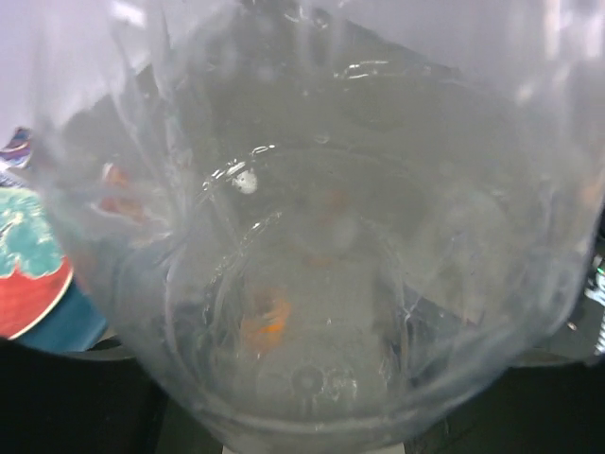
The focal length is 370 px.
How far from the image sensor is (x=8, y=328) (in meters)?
0.404

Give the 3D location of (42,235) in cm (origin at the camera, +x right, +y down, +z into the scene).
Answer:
(-33.9, 0.9, 46.6)

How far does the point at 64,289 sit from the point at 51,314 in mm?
32

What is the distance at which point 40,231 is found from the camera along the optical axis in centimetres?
46.8

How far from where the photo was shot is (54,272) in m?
0.442

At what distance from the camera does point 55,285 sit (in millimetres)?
434

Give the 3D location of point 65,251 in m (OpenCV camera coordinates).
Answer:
(-0.299, 0.029, 0.453)

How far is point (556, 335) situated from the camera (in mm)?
464

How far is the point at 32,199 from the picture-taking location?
0.481 meters

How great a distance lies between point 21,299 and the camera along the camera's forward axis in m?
0.426

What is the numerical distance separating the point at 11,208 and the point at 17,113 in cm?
17.3

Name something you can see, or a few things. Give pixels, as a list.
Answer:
- clear bottle [312,284]

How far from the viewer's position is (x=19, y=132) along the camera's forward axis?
0.553 metres
